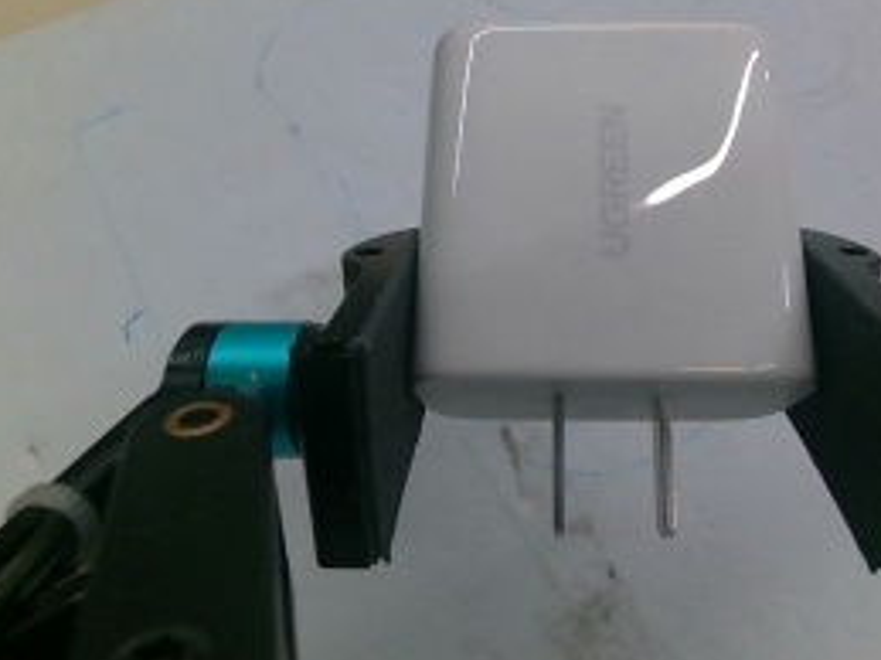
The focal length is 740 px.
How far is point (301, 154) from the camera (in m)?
0.205
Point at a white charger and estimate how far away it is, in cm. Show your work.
Pixel: (613, 297)
Opposite edges: (420, 278), (801, 278)
Apparent size = 801 - 420 = 381 px
Actual size ≈ 4.8 cm
Depth = focal length × actual size / apparent size = 740 × 4.8 / 381 = 9.3 cm
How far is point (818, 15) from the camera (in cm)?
23.4
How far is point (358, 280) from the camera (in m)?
0.091
